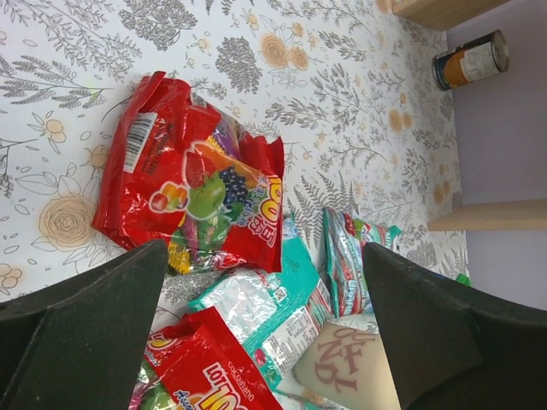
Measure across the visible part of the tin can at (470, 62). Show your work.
Physical span ≈ 7.1 cm
Opposite edges: (463, 44), (478, 80)
Span in the image = √((478 − 463)² + (80 − 44)²) = 39 px
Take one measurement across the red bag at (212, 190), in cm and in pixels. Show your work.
Physical span ≈ 14.7 cm
Opposite edges: (113, 146), (280, 221)
Span in the image = √((280 − 113)² + (221 − 146)²) = 183 px
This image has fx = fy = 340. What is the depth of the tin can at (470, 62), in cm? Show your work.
Depth = focal length × physical span / span in the image = 340 × 7.1 / 39 = 61.9 cm
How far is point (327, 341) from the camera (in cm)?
35.2
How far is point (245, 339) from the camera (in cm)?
31.0
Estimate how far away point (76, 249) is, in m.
0.25
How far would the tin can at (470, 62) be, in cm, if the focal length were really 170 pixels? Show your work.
Depth = focal length × physical span / span in the image = 170 × 7.1 / 39 = 30.9 cm
